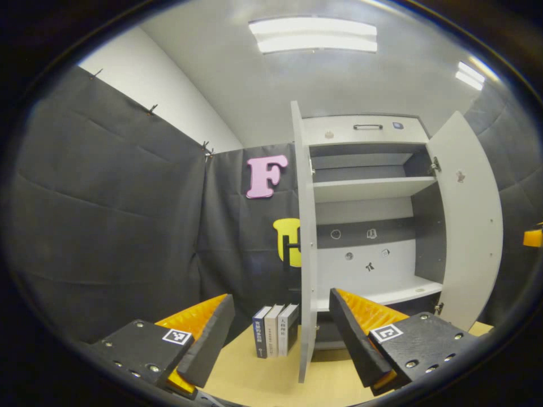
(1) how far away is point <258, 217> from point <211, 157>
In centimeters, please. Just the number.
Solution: 68.5
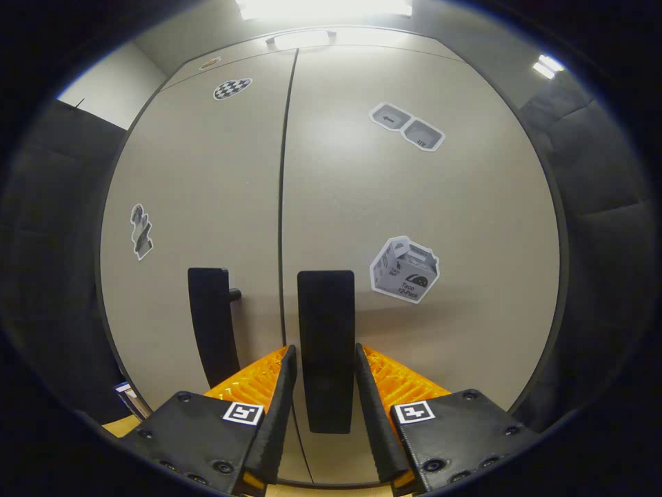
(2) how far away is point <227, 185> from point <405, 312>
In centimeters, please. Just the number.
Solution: 17.2
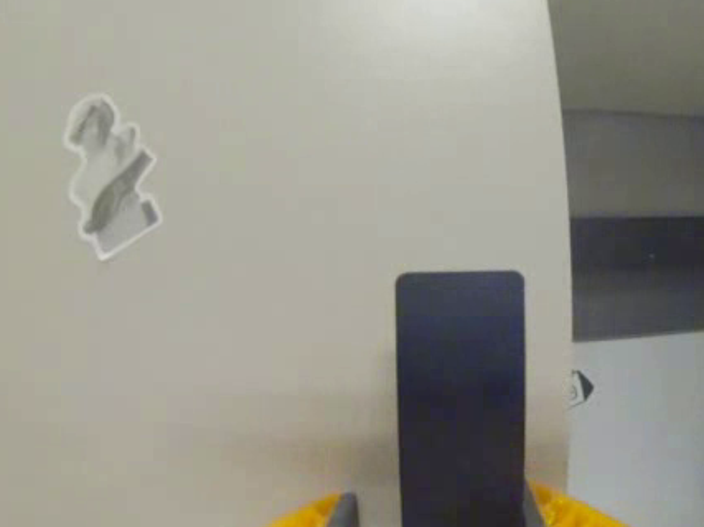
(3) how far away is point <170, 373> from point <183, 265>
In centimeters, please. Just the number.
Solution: 4.0
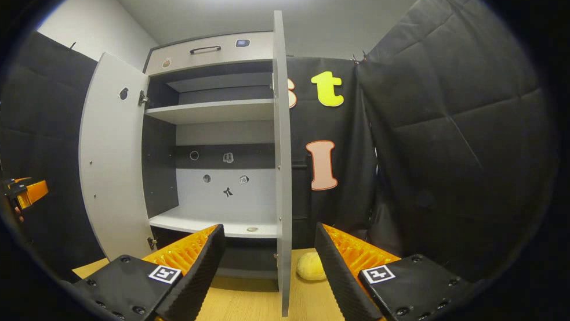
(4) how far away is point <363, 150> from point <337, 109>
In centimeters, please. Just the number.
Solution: 32.5
